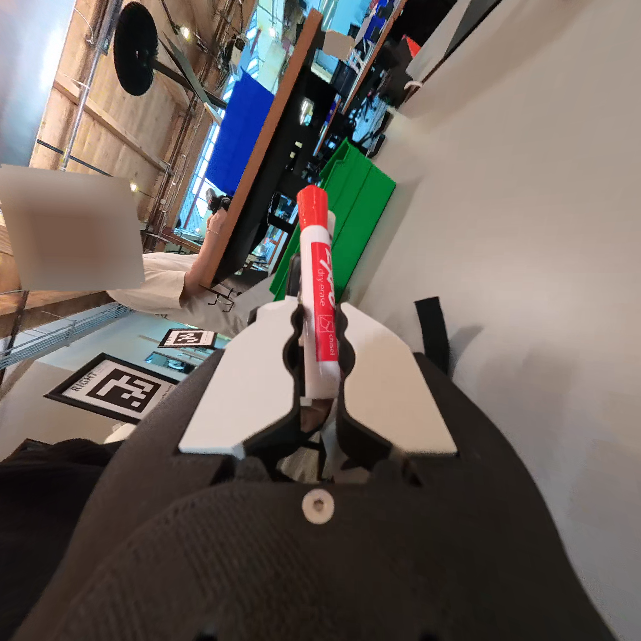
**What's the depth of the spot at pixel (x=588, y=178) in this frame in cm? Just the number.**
15.0

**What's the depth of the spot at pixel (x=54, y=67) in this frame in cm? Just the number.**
166.8

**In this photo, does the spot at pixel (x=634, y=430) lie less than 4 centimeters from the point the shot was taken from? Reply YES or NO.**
NO

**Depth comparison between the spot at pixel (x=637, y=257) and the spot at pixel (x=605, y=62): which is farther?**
spot at pixel (x=605, y=62)

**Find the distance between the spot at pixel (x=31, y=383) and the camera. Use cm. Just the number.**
333.5

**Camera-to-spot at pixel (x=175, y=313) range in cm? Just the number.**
102.8

